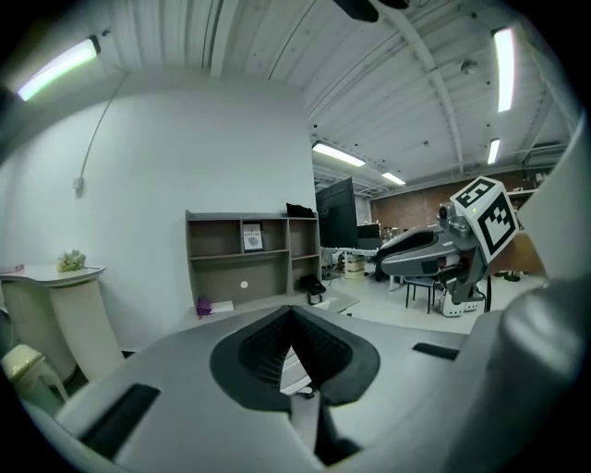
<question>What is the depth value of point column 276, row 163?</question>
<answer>roughly 3 ft</answer>
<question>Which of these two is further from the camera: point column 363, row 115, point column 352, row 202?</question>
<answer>point column 363, row 115</answer>
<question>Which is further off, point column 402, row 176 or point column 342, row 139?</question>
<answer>point column 402, row 176</answer>
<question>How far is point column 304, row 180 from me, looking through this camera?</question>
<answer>roughly 4 ft</answer>
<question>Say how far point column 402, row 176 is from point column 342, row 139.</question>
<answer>roughly 11 ft</answer>
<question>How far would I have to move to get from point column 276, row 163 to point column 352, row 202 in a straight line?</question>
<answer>roughly 3 ft</answer>
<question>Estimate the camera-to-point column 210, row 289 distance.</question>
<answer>roughly 3 ft</answer>
